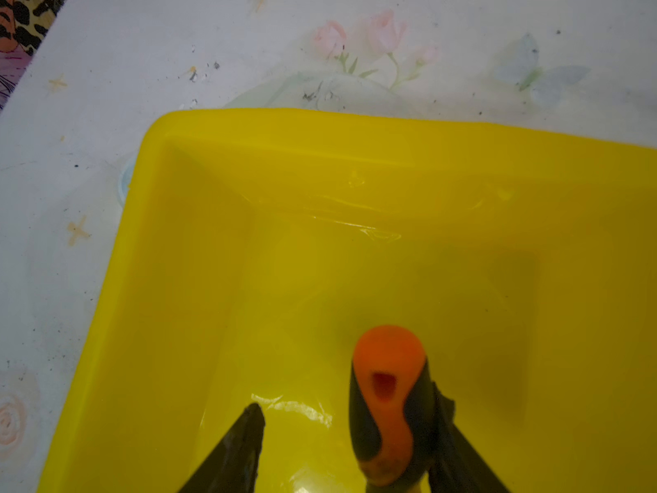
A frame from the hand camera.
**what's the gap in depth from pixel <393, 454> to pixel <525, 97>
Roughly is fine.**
3 in.

